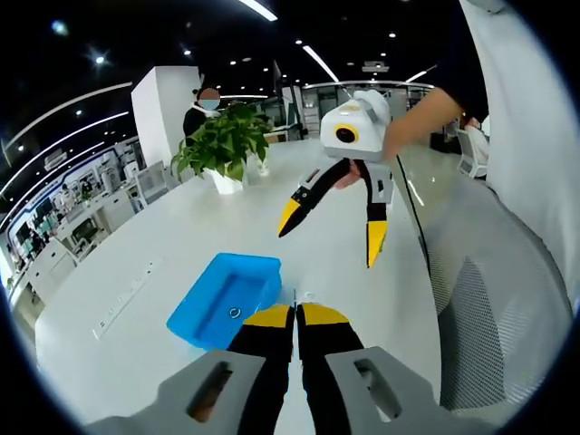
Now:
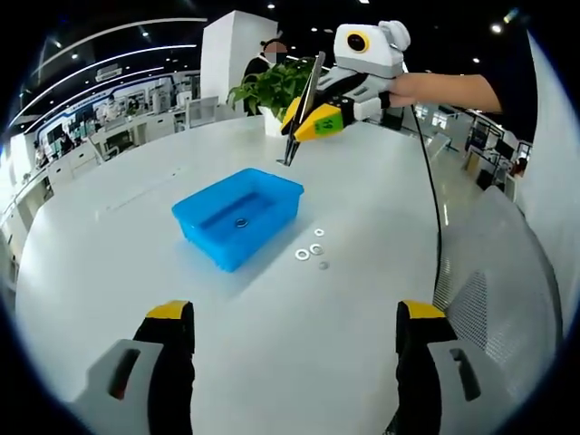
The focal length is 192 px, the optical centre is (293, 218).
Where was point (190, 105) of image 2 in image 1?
[139, 176]
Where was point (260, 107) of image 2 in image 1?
[205, 169]
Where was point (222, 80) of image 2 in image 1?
[161, 143]
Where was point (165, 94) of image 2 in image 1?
[113, 171]
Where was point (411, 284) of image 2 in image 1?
[412, 306]
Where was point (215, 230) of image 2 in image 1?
[213, 330]
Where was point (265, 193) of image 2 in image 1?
[245, 272]
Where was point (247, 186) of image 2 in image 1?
[225, 270]
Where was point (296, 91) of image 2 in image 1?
[236, 144]
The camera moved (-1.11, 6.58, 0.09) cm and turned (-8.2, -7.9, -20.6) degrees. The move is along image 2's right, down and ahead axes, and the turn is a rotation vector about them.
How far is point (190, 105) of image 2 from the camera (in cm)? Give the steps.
In image 1: (139, 176)
Lens distortion: too large to triangulate
Depth by eye: about 185.6 cm
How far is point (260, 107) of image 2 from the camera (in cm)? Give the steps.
In image 1: (205, 169)
Lens distortion: too large to triangulate
Depth by eye: about 65.9 cm
